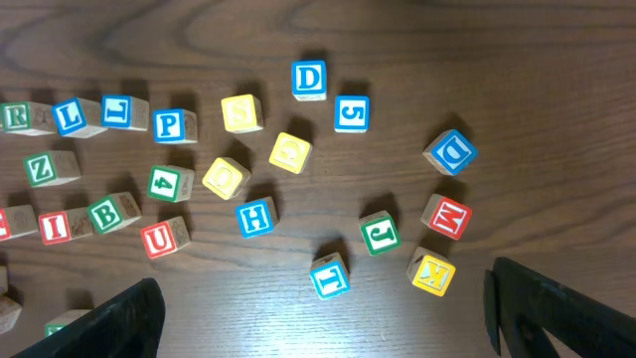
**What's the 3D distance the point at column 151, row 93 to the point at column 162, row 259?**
6.8 inches.

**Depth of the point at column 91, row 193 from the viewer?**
13.5 inches.

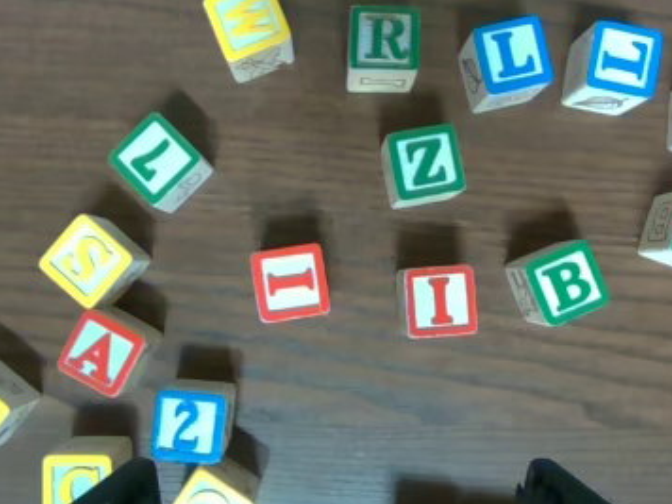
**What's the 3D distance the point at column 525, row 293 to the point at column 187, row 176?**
6.2 inches.

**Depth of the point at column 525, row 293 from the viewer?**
10.8 inches.

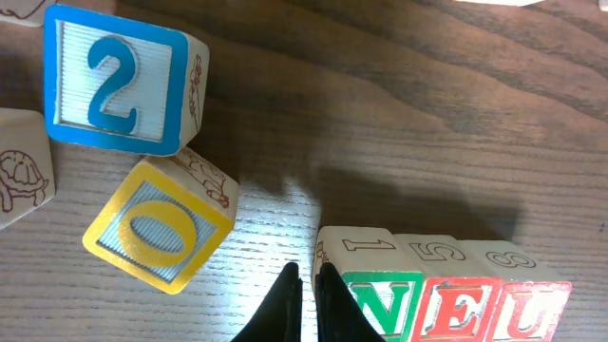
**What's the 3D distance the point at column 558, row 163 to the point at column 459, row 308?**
3.1 inches.

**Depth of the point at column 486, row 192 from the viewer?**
5.1 inches.

